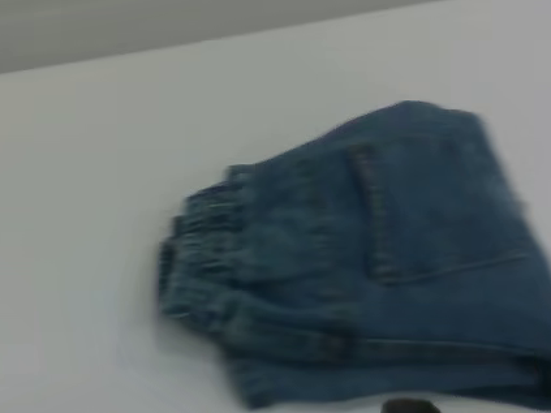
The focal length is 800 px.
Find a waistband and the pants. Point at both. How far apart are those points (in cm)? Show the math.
Waistband: at (201, 252), depth: about 56.1 cm
Pants: at (396, 271), depth: about 55.8 cm
Offset across the image: about 13.7 cm
Depth offset = 56.1 - 55.8 = 0.3 cm
Straight-line distance = sqrt(offset across the image^2 + depth offset^2) = sqrt(13.7^2 + 0.3^2) = 13.7 cm
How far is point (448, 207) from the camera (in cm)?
59.1
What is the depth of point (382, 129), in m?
0.616
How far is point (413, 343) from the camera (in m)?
0.536
